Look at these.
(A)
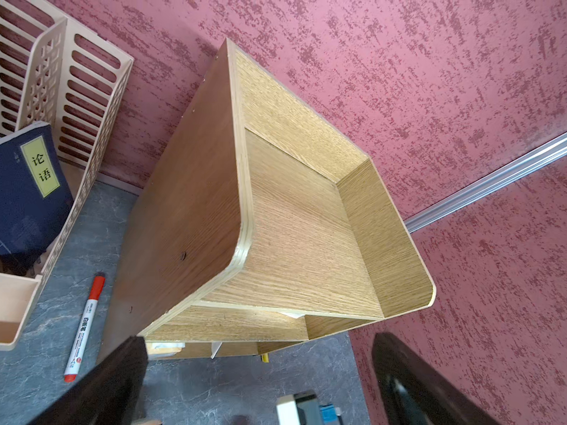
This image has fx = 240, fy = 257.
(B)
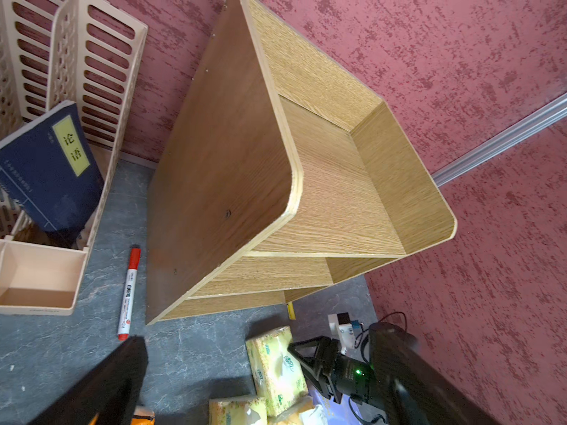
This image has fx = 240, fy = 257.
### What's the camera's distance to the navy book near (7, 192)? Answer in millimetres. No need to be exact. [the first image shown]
Maybe 276 mm.

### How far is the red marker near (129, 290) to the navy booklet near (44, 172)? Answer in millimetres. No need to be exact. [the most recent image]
They're about 209 mm apart.

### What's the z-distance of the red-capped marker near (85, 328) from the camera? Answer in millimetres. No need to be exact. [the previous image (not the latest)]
That's 346 mm.

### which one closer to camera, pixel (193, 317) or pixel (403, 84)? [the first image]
Pixel (193, 317) is the nearer one.

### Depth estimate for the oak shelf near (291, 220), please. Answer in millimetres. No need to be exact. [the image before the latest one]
Estimated at 325 mm.

